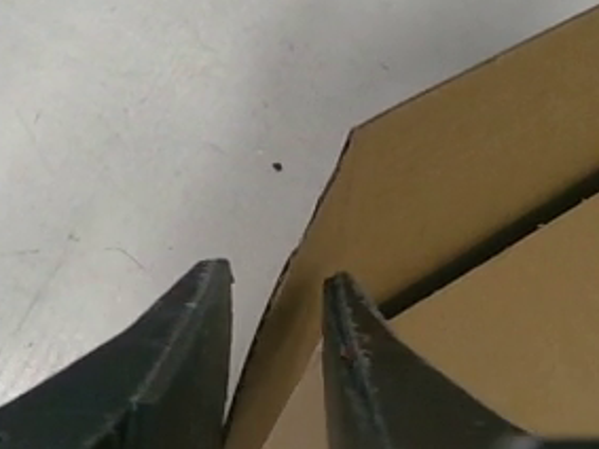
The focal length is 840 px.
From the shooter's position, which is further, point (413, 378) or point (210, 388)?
point (210, 388)

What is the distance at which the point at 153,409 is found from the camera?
0.087 metres

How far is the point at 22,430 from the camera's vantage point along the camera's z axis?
7.7 centimetres

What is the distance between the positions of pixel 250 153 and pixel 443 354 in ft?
0.762

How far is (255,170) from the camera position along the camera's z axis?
1.313 feet

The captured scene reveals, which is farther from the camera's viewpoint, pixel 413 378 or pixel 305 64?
pixel 305 64

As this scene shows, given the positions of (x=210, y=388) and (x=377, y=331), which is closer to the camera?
(x=377, y=331)

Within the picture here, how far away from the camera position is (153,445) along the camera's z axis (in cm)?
8.8

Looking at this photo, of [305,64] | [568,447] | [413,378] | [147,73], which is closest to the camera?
[568,447]

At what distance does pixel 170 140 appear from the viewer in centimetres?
39.2

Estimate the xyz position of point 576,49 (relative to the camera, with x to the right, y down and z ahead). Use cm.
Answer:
(5.9, -3.7, 17.5)

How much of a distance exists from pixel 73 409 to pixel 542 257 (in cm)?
14.5

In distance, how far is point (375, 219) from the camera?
16.2 cm

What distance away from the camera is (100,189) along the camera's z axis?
375mm

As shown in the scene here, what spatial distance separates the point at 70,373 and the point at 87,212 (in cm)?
28.4

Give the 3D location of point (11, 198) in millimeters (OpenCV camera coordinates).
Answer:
(-125, -12, 362)

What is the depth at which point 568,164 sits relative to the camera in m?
0.205

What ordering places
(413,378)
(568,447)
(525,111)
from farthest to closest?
(525,111) > (413,378) > (568,447)

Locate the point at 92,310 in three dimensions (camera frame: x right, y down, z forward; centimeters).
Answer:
(-8.9, 3.6, 35.9)

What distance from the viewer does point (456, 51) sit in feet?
1.502

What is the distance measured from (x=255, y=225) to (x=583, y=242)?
204 mm

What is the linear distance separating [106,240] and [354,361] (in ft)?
0.932
